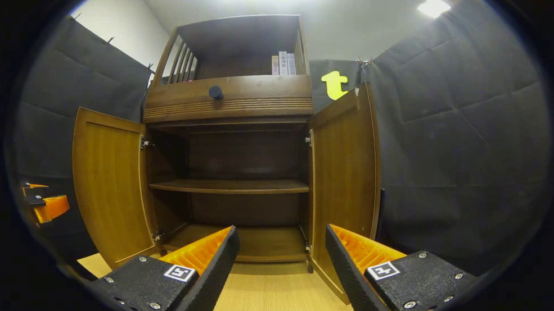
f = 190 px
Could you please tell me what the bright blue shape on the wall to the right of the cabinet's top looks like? It's yellow, not blue, and resembles a letter "t".
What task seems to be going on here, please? Possibly opening or reaching into a cabinet.
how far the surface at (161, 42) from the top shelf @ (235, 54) 1.481 m
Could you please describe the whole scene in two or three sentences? A brown wooden cabinet stands with both lower doors open, showing empty shelves inside. Above them is a drawer front with a dark round knob, and an open compartment at the top holds a few upright, book-like items. Dark sheets hang on either side, and a gripper with black and orange fingers is at the bottom of the view.
